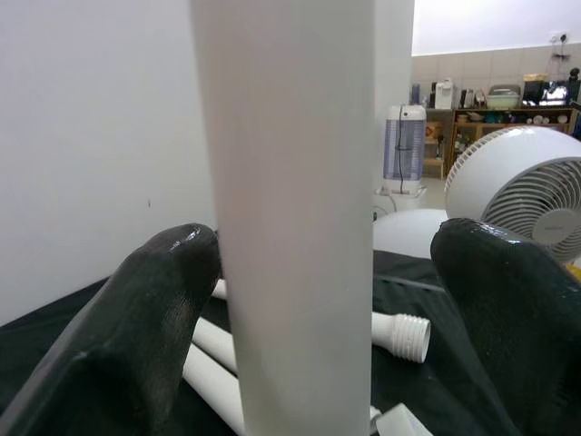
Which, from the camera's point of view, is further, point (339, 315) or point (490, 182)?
point (490, 182)

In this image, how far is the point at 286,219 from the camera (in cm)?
7.4

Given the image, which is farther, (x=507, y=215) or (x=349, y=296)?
(x=507, y=215)

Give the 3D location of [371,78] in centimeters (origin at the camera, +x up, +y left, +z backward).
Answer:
(2.7, -1.5, -7.3)

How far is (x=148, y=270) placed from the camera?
0.069m

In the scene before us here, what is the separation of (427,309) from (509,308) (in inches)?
17.89

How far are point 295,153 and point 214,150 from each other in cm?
1.8

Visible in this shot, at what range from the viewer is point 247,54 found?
0.066 metres

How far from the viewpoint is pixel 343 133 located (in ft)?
0.238

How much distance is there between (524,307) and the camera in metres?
0.065

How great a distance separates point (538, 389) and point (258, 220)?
57 millimetres

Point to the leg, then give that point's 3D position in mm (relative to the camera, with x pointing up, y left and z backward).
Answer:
(290,228), at (-2, 0, -74)

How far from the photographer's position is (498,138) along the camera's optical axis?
1.748 feet

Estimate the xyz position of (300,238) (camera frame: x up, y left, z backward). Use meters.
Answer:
(-0.004, -0.001, -0.075)

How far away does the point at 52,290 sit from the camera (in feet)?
1.805

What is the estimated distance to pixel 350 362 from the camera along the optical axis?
0.280 ft

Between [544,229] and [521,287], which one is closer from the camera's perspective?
[521,287]

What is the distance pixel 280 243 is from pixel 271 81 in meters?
0.031

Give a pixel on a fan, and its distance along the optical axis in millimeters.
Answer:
[517, 182], 479 millimeters
